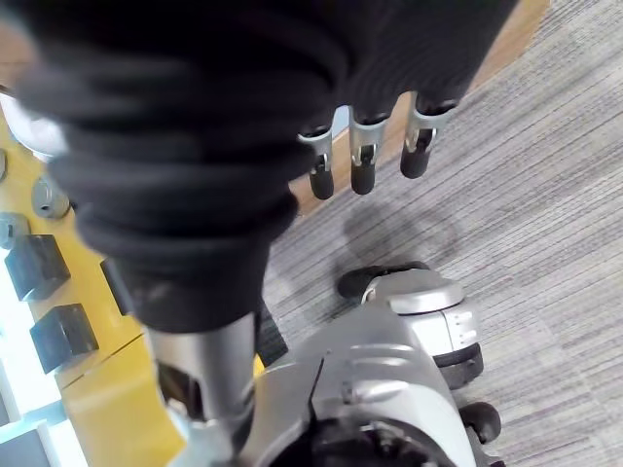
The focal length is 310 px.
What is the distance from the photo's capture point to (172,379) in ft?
0.250

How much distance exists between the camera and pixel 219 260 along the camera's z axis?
2.53 inches

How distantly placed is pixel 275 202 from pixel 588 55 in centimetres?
74.0

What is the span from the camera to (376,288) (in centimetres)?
37.6

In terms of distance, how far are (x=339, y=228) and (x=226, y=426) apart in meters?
0.574

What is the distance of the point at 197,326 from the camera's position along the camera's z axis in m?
0.069

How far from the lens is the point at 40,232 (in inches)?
22.83

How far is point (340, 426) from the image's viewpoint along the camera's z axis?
129mm

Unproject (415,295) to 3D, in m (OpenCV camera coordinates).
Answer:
(0.113, 0.044, 0.296)

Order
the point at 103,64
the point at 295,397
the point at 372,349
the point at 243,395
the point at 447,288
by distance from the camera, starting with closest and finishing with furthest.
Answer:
the point at 103,64 → the point at 243,395 → the point at 295,397 → the point at 372,349 → the point at 447,288

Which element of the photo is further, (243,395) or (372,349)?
(372,349)

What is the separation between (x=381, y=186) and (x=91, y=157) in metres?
0.603

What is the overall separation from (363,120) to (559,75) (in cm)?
64.3

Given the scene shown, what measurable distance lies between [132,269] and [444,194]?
0.616m

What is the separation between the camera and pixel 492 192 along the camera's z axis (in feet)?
1.844

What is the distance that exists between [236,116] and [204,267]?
0.099 feet

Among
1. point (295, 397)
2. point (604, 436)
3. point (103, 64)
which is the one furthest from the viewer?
point (604, 436)

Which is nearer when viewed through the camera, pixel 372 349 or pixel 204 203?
pixel 204 203

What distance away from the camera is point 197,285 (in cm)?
6.5

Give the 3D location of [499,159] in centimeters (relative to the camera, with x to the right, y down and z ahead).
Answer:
(36.6, -16.4, 55.7)

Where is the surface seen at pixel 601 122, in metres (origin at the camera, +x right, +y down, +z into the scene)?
(0.513, -0.216, 0.511)

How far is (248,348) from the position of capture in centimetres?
7.9
